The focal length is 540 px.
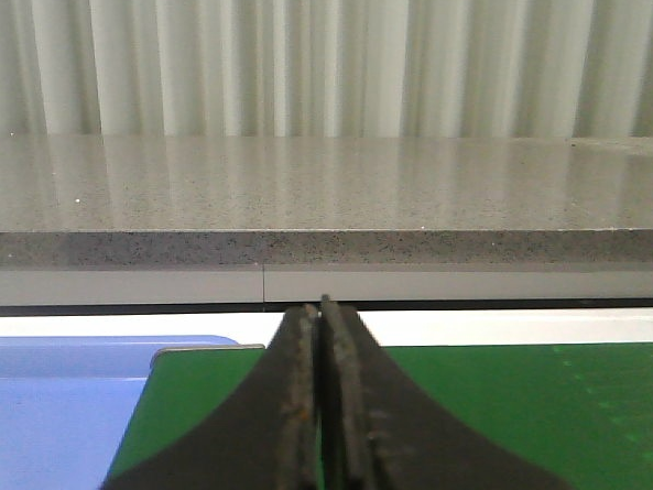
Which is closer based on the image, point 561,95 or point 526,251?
point 526,251

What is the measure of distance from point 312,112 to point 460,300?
61.7cm

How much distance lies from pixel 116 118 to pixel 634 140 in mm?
1048

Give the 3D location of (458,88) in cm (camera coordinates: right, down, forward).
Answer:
(26.0, -30.8, 105.6)

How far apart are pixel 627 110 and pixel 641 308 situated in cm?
65.7

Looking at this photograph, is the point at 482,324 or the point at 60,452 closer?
the point at 60,452

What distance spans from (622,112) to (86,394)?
3.566ft

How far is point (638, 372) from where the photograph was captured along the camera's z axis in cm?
37.7

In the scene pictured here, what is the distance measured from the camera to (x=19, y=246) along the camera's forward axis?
0.551 m

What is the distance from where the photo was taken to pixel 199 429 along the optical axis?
0.233ft

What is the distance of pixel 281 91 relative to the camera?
3.490 feet

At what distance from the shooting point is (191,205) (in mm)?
640

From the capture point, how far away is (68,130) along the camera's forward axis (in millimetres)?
1093

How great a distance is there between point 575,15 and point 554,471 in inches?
37.89

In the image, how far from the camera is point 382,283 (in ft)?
1.955

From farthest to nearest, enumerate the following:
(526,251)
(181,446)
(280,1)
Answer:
(280,1) → (526,251) → (181,446)

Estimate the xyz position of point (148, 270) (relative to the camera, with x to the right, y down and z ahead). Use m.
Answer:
(-0.189, 0.027, 0.574)

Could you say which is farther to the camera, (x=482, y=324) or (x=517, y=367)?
(x=482, y=324)

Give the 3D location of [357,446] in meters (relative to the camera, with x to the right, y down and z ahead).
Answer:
(0.004, 0.027, 0.073)

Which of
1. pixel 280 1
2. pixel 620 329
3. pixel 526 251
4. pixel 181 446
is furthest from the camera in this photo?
pixel 280 1

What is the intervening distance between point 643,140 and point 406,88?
0.488m

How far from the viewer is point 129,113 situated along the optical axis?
3.585 feet

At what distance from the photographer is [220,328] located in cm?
55.0
